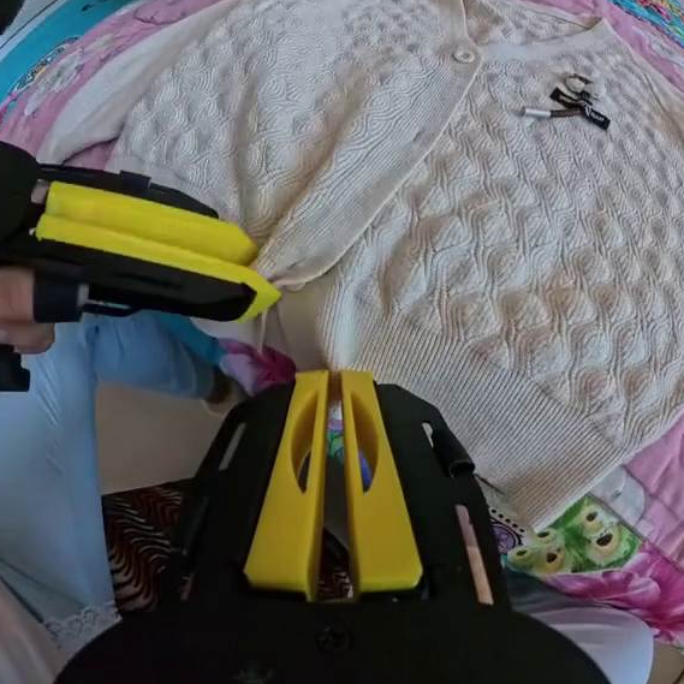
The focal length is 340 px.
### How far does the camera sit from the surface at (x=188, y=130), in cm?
21.8 centimetres.

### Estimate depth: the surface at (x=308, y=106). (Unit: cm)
21.2 centimetres.

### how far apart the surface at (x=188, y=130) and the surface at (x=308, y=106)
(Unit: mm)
92 millimetres.

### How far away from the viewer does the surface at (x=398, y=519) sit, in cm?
6.6 centimetres.

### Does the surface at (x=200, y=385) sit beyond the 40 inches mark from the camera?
No.

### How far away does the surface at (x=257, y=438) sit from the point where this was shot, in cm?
8.6 centimetres.

